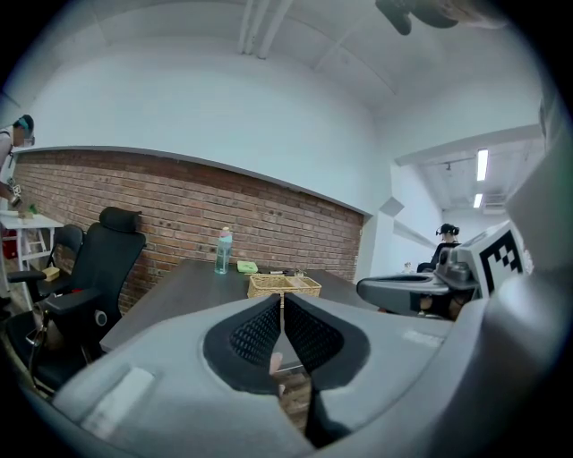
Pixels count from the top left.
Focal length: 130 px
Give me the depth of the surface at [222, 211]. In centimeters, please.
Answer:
92.7 centimeters
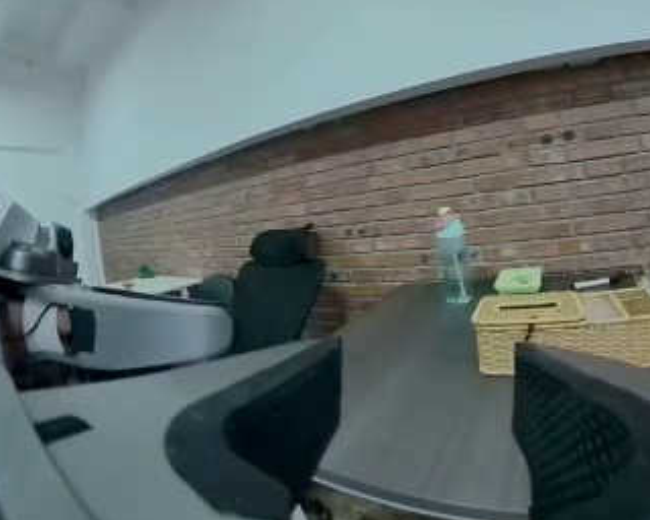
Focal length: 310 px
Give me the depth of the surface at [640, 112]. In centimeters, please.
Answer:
50.9 centimeters
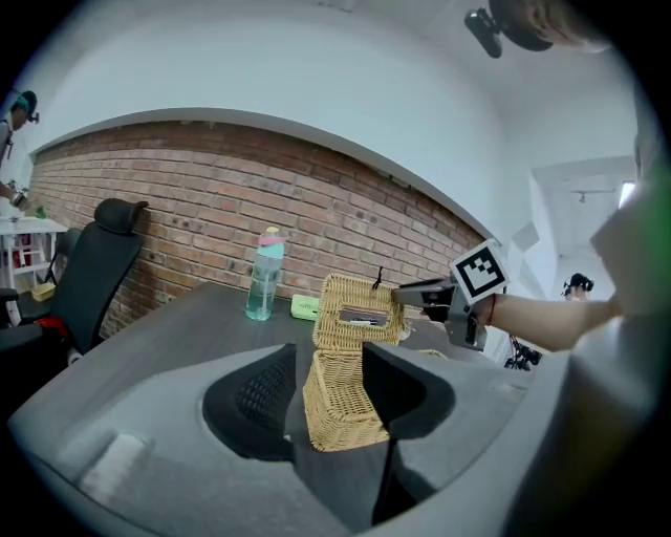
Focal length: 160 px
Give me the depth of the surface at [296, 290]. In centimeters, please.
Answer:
67.3 centimeters
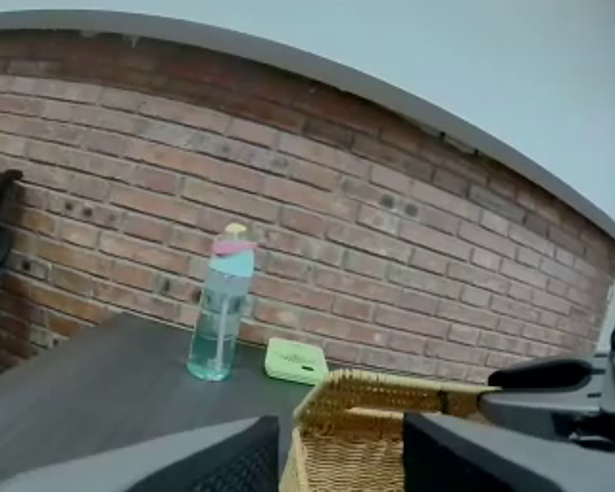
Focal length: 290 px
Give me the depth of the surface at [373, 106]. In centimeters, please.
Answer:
73.3 centimeters
